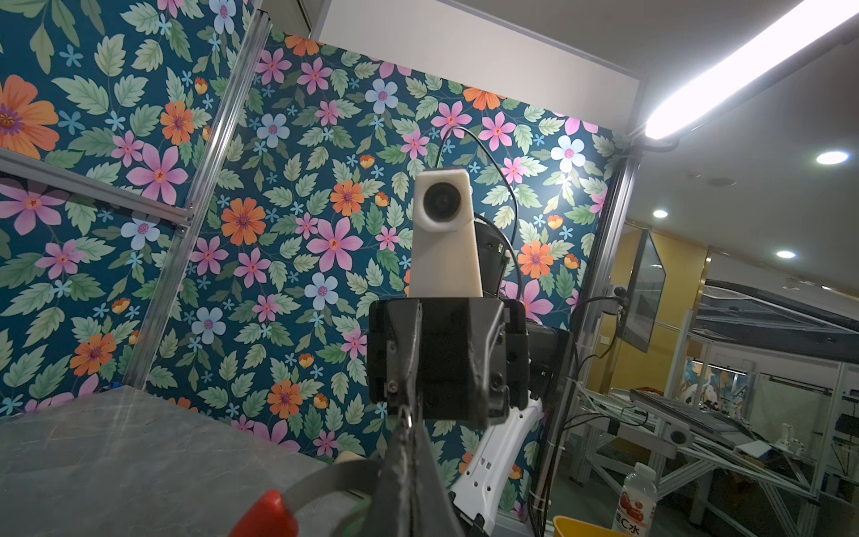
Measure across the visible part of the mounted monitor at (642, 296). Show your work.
Physical span ≈ 20.2 cm
Edge pixels: (631, 344), (655, 247)
Span in pixels = √((655 − 631)² + (344 − 247)²) = 100 px
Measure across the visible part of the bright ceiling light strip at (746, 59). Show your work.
Physical span ≈ 4.9 cm
Edge pixels: (739, 48), (758, 76)
Span in pixels = √((758 − 739)² + (76 − 48)²) = 34 px
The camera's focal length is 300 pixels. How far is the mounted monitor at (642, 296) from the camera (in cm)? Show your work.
Distance from the camera = focal length × physical span / span in pixels = 300 × 20.2 / 100 = 60.6 cm
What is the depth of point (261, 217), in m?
0.780
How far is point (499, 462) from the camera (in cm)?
42.8
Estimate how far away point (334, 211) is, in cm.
77.3
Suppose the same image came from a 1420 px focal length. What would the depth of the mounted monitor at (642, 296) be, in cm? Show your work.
Distance from the camera = focal length × physical span / span in pixels = 1420 × 20.2 / 100 = 286.8 cm
